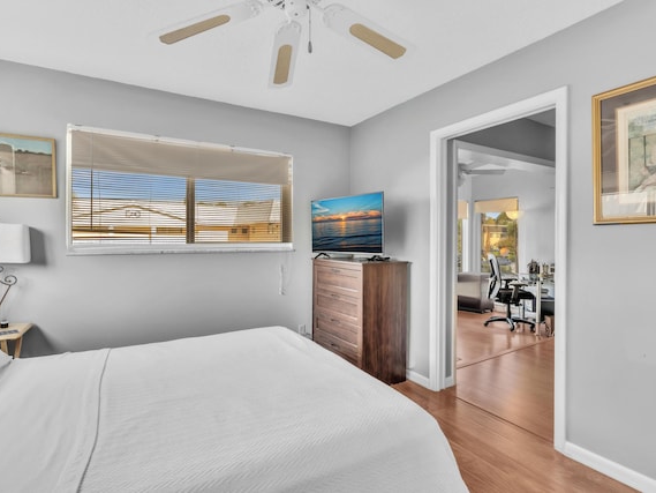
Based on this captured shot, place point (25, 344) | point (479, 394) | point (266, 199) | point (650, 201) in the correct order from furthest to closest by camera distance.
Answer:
point (266, 199)
point (479, 394)
point (25, 344)
point (650, 201)

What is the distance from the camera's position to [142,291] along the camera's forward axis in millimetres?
2889

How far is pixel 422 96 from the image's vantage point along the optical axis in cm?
312

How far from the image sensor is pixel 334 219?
11.2 ft

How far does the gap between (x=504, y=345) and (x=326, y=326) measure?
7.64ft

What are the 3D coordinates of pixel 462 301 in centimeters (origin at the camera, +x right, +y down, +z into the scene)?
(238, 98, 626)

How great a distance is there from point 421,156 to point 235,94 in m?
1.73

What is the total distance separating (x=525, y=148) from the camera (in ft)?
12.7

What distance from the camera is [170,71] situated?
8.49 feet

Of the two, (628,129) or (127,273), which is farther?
(127,273)

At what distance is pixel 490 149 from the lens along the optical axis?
349 cm

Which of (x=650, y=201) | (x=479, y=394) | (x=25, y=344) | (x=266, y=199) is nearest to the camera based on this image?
(x=650, y=201)

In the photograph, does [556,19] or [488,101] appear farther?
[488,101]

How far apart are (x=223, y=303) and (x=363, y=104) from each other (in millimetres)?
2309

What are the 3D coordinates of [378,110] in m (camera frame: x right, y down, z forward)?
(0.50, -1.36, 3.49)

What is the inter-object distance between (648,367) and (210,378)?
2.25 meters

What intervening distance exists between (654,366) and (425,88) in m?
2.41

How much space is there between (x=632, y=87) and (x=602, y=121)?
0.19 meters

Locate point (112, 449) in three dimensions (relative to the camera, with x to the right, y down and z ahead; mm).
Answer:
(-699, 656, 1097)

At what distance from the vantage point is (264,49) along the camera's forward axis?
7.61 feet

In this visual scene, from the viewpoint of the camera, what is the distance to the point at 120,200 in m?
2.87

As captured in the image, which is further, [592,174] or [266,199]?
[266,199]

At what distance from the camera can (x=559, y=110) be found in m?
2.19
